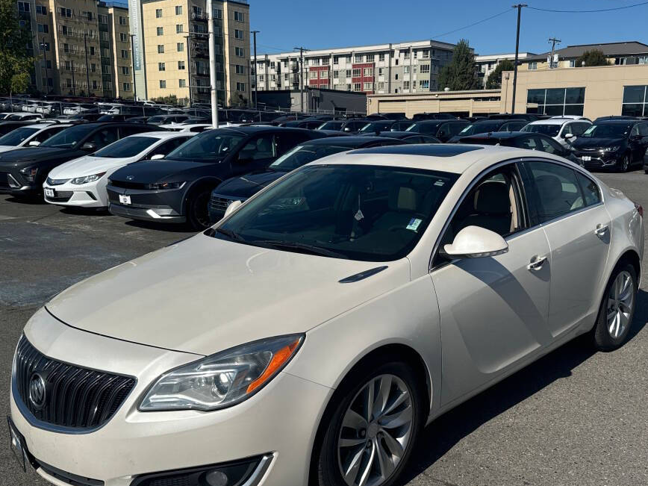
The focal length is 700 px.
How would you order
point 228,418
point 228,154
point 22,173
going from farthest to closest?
point 22,173 → point 228,154 → point 228,418

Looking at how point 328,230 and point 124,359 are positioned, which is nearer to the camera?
point 124,359

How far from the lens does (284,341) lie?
2.81 metres

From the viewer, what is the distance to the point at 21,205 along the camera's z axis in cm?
1428

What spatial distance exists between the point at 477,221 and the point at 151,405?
211cm

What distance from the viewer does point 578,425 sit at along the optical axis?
12.9ft

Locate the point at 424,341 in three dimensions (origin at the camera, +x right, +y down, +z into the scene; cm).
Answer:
(48, 47, 326)

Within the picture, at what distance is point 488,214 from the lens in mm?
4017

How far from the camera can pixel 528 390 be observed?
14.7 feet

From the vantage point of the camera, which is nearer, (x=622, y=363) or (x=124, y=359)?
(x=124, y=359)

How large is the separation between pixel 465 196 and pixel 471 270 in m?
0.47

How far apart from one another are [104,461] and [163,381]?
39 cm

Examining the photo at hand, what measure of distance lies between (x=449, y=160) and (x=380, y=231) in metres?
0.75

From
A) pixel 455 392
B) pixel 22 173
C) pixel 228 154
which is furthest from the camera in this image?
pixel 22 173

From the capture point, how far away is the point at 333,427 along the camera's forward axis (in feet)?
9.49

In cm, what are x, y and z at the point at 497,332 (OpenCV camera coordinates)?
(96, 49, 376)

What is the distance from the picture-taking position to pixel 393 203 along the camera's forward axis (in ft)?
13.0

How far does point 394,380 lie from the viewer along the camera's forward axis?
10.4ft

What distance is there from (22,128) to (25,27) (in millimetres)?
62374

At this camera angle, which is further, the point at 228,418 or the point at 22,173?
the point at 22,173

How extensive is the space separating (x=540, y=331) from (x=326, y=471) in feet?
6.16

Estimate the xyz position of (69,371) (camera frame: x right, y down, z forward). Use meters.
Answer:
(-1.03, 0.53, 2.88)

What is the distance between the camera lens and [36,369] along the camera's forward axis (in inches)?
119
